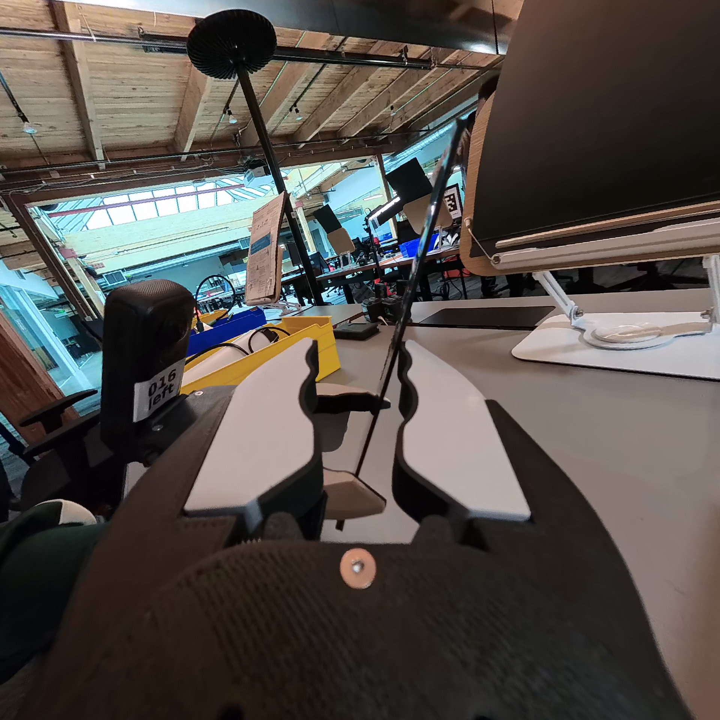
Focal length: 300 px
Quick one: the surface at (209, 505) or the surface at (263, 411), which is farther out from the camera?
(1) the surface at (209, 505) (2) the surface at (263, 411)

2

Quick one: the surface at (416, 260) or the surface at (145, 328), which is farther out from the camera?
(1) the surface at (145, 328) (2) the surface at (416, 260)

1

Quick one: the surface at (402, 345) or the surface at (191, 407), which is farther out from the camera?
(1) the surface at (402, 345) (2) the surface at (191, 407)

2

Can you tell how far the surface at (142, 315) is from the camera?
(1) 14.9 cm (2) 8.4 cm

1

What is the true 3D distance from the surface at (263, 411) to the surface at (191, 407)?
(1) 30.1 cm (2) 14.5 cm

2

